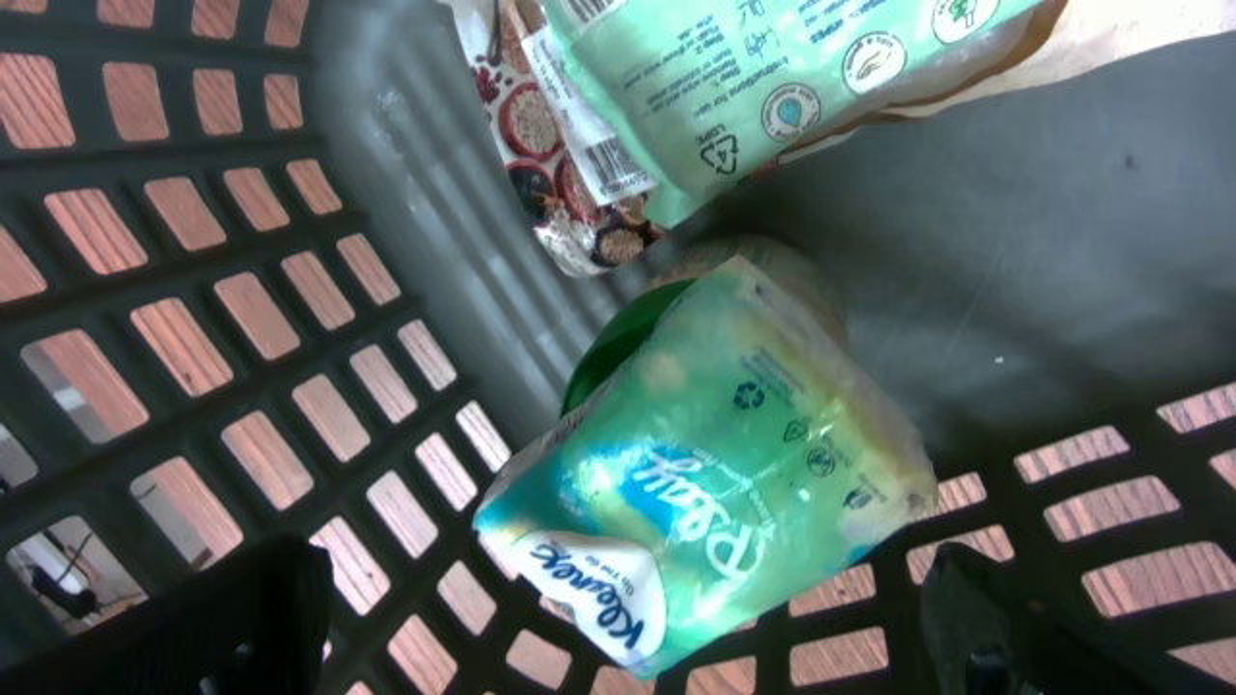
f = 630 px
(1) How wide does the hand have to open to take the teal pack @ (730, 472), in cm? Say it as you would aloud.
Solution: five centimetres
(2) The small white label @ (615, 180) or the teal pack @ (730, 472): which one is nearer the camera?
Solution: the teal pack
